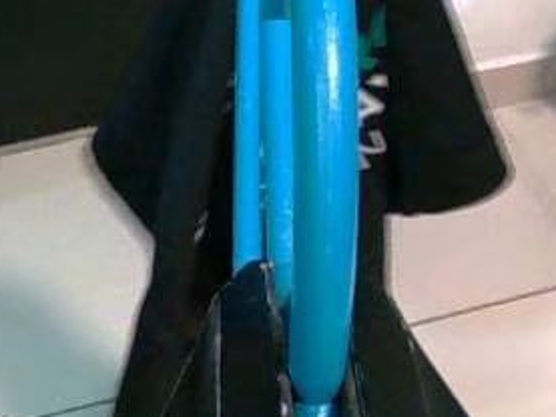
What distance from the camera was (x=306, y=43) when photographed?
72 mm

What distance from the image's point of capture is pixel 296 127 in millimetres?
74

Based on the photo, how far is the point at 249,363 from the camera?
0.076 metres

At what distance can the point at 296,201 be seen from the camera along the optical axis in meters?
0.073

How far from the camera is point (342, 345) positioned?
0.077 meters

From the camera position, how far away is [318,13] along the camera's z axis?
71 millimetres

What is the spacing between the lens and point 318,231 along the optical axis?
72mm

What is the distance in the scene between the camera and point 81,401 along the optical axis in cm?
100.2

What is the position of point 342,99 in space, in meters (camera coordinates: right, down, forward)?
(0.006, -0.010, 0.073)

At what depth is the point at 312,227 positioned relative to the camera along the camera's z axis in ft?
0.237
